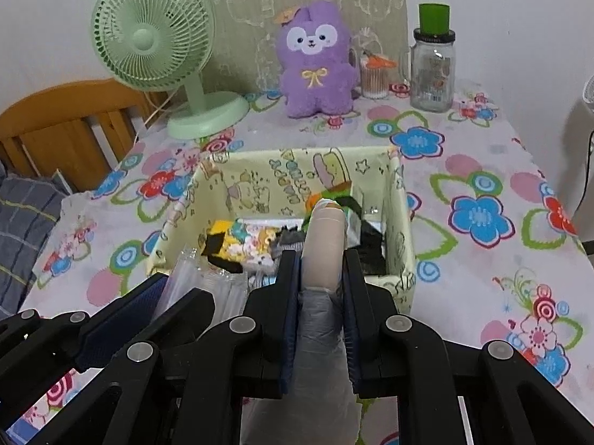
check: width of the purple plush toy located at column 319, row 77 < 7 inches? Write 1 for yes and 0 for no.
Answer: 1
Find the depth of the yellow cartoon box located at column 241, row 184. Reply in plain English.
Answer: The distance between the lens and the yellow cartoon box located at column 241, row 184 is 13.5 inches.
How far is the purple plush toy located at column 319, row 77 from me, looking through this camera? Reply in plain English.
Answer: From where the picture was taken, the purple plush toy located at column 319, row 77 is about 21.4 inches away.
